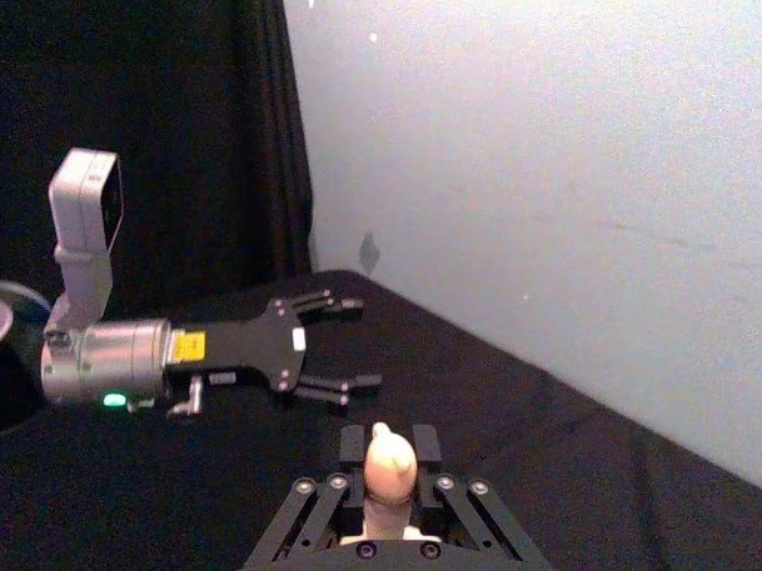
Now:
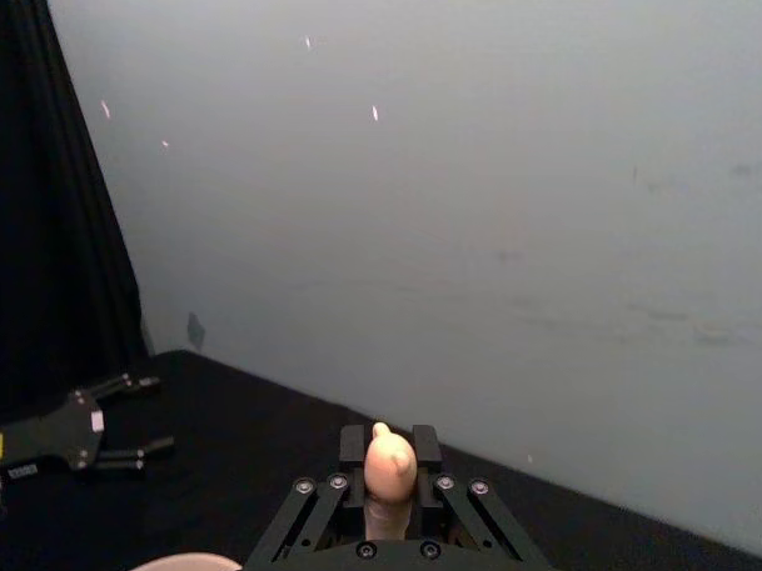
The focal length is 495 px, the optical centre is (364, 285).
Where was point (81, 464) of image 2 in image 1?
[283, 385]
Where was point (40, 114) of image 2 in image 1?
[243, 3]
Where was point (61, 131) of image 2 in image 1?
[260, 23]
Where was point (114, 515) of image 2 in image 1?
[290, 435]
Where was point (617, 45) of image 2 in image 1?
out of view
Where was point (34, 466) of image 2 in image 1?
[233, 375]
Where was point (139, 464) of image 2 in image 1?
[343, 399]
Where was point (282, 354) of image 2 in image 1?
[470, 294]
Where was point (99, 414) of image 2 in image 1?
[301, 331]
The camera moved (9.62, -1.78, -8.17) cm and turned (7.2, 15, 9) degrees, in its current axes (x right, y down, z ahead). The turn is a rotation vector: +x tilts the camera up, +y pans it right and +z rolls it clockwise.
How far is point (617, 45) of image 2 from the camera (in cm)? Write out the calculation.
Same point in image 1: out of view, so can't triangulate
Depth ≈ 33.4 cm
